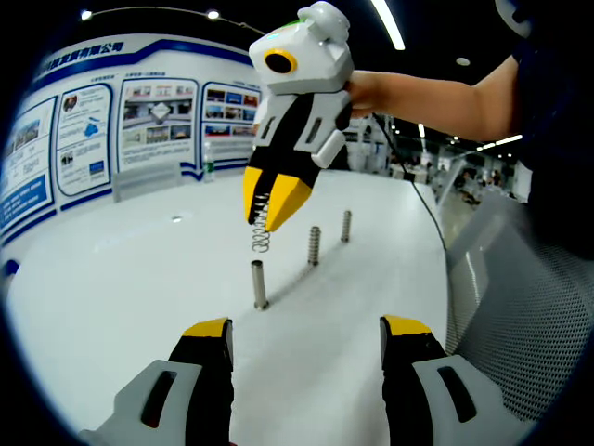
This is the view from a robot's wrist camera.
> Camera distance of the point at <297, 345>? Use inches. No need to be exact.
6in
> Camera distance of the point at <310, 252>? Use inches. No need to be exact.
11in
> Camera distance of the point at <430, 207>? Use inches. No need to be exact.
25in
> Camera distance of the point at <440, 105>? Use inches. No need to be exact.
6in
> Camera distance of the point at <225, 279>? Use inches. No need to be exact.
10in
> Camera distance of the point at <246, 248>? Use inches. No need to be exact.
13in
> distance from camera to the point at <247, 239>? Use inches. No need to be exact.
14in
